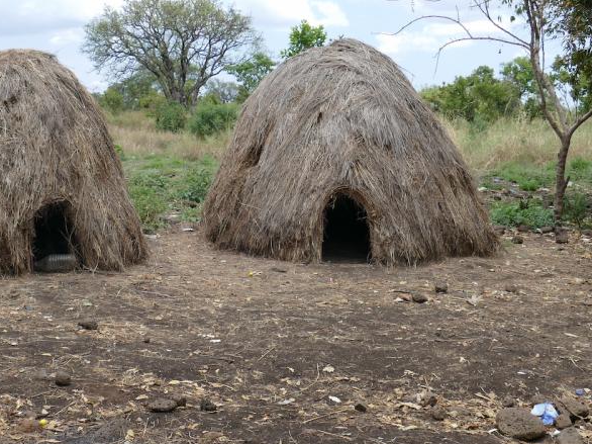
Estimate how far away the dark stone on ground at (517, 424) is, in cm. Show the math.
Opposite edges: (494, 419), (546, 428)
True size: about 25.9 cm
Apparent size = sqrt((546 - 494)^2 + (428 - 419)^2) = 53 px
Focal length: about 880 px
Depth = focal length * true size / apparent size = 880 * 25.9 / 53 = 430.0 cm
